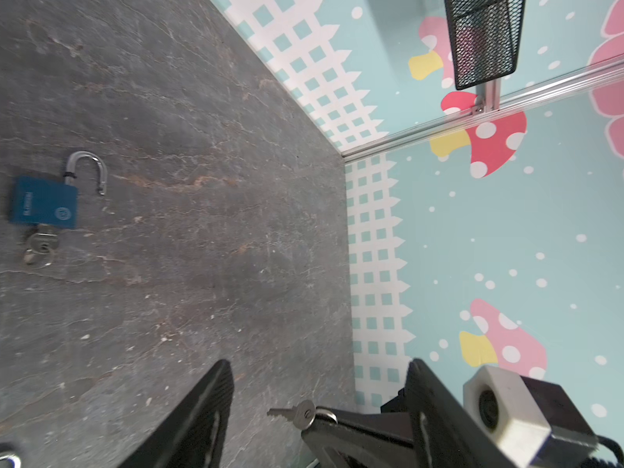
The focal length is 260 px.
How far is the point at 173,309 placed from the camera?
1.011 feet

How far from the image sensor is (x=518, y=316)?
577mm

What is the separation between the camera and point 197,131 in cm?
37.0

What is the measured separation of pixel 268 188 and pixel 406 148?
52.7cm

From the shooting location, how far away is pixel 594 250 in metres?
0.533

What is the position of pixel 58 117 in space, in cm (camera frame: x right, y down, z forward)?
(-23.2, -10.0, 24.1)

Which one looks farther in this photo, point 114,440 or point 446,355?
point 446,355

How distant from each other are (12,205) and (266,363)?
34.1cm

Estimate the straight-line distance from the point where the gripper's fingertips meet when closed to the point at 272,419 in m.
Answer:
0.393

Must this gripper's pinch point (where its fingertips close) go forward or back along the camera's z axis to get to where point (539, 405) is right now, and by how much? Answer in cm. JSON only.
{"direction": "forward", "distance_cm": 3.5}

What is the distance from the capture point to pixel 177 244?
1.057 feet

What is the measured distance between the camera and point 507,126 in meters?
0.675

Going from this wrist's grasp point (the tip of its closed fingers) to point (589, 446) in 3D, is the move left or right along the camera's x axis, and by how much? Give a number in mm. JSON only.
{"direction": "right", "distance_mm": 125}

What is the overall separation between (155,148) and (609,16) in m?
0.854

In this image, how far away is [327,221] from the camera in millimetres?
686

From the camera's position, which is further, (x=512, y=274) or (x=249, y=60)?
(x=512, y=274)

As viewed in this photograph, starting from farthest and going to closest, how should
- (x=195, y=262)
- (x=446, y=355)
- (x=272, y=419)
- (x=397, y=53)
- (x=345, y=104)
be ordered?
(x=345, y=104) > (x=446, y=355) > (x=397, y=53) > (x=272, y=419) > (x=195, y=262)

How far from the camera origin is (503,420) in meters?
0.130

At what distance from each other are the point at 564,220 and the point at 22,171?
87.5 centimetres

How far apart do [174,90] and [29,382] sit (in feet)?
1.047

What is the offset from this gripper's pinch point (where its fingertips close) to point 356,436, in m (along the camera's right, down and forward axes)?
(0.026, 0.068, 0.068)

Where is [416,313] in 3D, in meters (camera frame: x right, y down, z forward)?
(0.277, 0.195, 0.692)

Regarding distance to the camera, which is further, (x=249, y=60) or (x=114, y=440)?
(x=249, y=60)

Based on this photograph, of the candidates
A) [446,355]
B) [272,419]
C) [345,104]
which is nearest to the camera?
[272,419]

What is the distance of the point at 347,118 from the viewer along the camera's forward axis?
75.0 centimetres

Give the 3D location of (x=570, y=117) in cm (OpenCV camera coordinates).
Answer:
(62.2, -26.1, 60.5)

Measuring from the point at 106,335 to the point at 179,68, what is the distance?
32.2 cm
